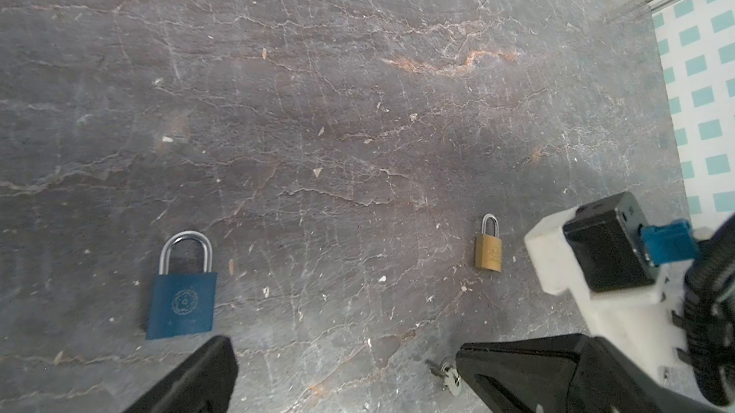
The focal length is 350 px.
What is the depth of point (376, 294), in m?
0.218
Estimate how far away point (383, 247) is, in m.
0.227
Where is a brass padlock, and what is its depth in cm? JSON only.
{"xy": [487, 242], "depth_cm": 27.0}
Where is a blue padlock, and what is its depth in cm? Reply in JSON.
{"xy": [183, 303], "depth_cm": 15.3}
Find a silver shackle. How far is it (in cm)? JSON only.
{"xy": [197, 236], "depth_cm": 16.5}
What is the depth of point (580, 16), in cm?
48.2
